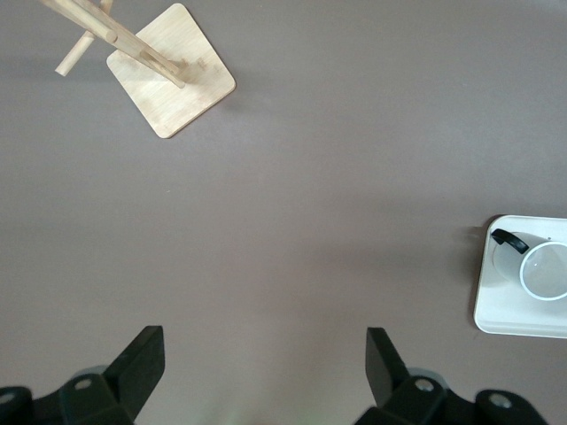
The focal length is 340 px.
What depth would a depth sensor at the camera report for the surface at 50,405 in mm? 102
How far off is the surface at 376,259 from whoever took this picture in mm? 618
I want to know how far the surface at 221,148 is from the surface at 10,229. [mm] 426
Given 330 mm, is the surface at 392,106 nearer the camera than that? Reply YES or NO. NO
